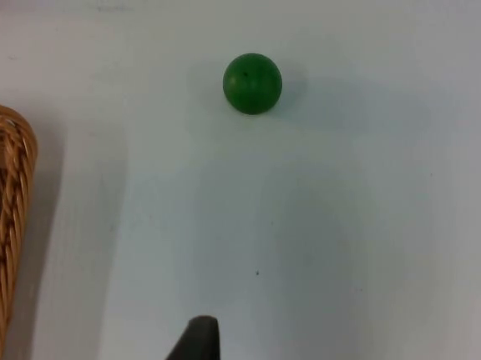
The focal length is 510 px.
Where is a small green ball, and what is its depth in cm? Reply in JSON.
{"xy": [252, 82], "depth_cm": 36.5}
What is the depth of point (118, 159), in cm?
39.0
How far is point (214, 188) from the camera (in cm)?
38.1
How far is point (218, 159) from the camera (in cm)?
38.8
